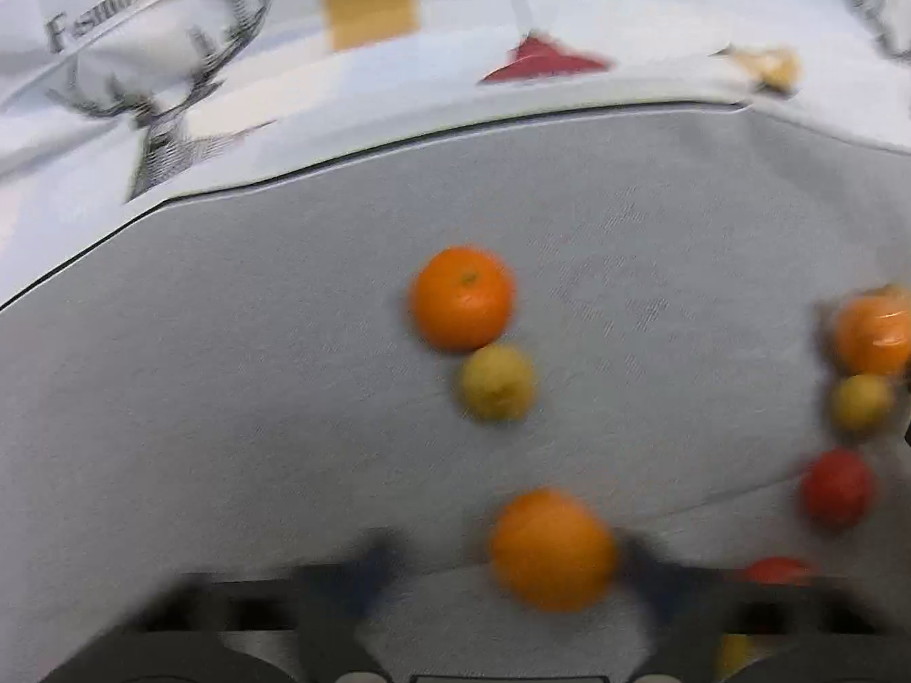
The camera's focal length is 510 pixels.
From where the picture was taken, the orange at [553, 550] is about 5.1 inches away.
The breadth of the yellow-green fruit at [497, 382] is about 1.0 inches.
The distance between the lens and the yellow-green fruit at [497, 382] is 6.3 inches.
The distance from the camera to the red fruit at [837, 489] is 6.0 inches.
